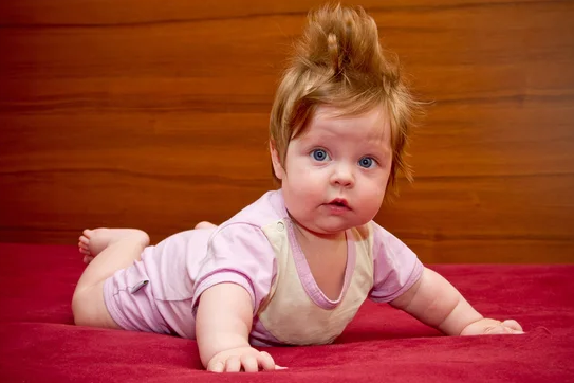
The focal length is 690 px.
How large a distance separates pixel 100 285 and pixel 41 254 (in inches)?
17.6

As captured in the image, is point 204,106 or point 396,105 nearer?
point 396,105

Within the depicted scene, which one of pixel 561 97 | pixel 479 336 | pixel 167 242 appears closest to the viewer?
pixel 479 336

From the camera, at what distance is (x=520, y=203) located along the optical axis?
5.45 feet

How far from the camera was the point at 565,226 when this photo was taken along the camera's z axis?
166cm

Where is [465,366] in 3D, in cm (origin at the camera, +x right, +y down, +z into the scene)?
(18, 18, 70)

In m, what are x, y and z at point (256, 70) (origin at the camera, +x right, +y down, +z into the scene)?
(-0.07, -0.30, 1.69)

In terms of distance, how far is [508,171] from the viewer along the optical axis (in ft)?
5.43

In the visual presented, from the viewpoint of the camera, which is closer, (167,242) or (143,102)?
(167,242)

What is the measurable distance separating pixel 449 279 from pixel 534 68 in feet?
1.97

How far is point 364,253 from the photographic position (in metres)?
0.99

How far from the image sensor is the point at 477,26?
1629 millimetres

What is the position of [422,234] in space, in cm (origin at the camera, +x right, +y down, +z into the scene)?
(33, 11, 171)

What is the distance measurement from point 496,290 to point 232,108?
0.78 m

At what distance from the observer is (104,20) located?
1734mm

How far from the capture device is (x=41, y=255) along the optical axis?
4.84 feet

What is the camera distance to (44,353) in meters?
0.80

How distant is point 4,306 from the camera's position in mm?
1092

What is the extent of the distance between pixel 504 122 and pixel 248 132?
62 centimetres

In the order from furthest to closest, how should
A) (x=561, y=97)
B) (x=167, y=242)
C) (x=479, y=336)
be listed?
(x=561, y=97) > (x=167, y=242) > (x=479, y=336)

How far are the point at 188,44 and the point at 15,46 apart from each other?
452mm

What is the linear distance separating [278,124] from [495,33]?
3.00 feet

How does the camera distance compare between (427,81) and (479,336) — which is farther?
(427,81)
